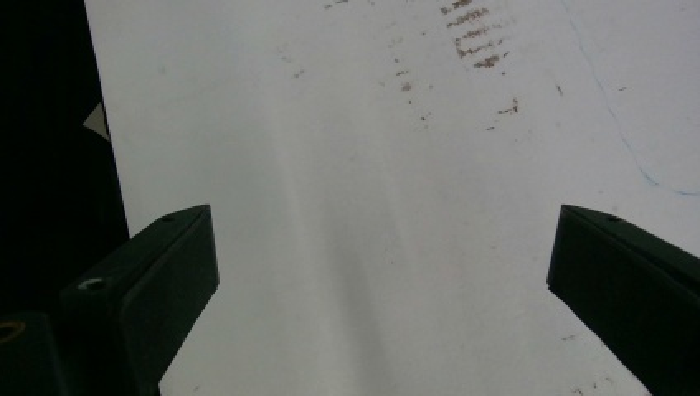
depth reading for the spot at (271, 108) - 22.1 cm
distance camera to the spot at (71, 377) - 5.5 cm
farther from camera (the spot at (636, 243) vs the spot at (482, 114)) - the spot at (482, 114)
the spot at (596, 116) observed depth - 21.7 cm
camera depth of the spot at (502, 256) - 20.4 cm
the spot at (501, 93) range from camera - 22.0 cm
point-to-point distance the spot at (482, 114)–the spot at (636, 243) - 16.0 cm
